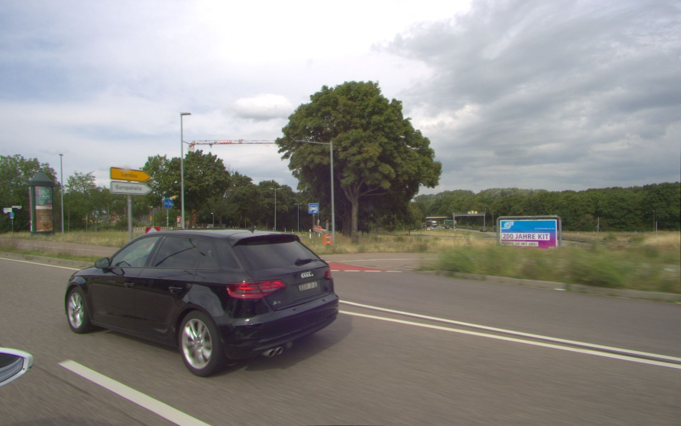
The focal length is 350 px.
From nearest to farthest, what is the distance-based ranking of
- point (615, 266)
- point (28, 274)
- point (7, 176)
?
point (615, 266) → point (28, 274) → point (7, 176)

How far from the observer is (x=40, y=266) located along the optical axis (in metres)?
12.0

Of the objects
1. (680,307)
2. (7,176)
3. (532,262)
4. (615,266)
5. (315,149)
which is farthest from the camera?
(7,176)

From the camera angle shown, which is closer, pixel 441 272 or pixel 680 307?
pixel 680 307

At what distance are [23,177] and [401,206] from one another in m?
51.5

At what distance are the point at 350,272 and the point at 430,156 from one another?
17.7 meters

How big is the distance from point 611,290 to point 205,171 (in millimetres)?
60419

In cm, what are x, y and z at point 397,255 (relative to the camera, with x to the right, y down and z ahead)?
(273, 164, 1666)

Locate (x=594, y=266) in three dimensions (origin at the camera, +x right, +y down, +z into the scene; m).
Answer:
(5.61, 1.00, 7.69)

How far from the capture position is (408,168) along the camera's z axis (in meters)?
24.0

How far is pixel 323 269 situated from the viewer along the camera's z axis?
11.4 feet

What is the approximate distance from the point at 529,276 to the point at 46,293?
11331 millimetres

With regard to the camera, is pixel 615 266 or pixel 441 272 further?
pixel 441 272

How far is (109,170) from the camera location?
1157 cm

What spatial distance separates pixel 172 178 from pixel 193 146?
25926 millimetres

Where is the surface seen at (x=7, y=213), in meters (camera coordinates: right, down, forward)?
(-47.19, -0.86, 49.26)

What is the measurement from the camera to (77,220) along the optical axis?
53565mm

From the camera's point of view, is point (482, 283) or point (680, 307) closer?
point (680, 307)

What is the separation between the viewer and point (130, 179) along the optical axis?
1214cm

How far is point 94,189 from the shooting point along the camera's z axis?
54.5 metres

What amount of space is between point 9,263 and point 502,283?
663 inches

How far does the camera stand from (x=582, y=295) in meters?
7.63

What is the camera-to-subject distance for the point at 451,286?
871 centimetres
